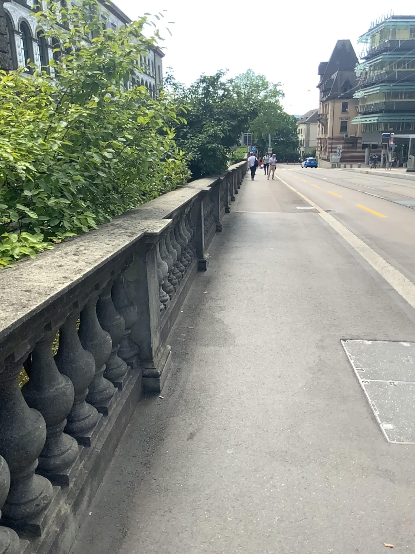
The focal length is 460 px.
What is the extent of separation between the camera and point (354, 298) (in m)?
4.62

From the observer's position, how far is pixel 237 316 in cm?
428

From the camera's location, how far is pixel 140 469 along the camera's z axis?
2.20m

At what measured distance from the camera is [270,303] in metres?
4.59

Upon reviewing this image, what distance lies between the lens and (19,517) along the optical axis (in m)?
1.52

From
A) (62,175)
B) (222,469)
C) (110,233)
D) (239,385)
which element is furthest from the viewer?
(239,385)

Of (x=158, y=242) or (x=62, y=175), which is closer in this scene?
(x=62, y=175)

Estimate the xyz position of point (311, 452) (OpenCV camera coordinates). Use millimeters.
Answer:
(533, 922, 2338)

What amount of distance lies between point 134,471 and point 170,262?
2.19 metres

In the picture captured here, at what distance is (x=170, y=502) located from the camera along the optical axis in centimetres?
199

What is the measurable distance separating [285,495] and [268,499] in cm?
8

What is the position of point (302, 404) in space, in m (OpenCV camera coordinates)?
(0.58, 0.81, 2.79)

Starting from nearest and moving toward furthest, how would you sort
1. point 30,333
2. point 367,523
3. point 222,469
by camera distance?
point 30,333, point 367,523, point 222,469

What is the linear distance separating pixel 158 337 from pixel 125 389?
2.33ft

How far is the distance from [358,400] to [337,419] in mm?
295

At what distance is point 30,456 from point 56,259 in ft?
2.35

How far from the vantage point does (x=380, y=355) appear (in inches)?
137

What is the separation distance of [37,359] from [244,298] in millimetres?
3182

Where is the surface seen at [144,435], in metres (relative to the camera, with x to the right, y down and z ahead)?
(-0.33, 0.88, 2.48)

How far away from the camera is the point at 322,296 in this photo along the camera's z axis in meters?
4.72

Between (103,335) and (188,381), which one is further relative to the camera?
(188,381)

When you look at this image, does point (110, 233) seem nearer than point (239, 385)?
Yes

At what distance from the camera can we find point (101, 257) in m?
1.89
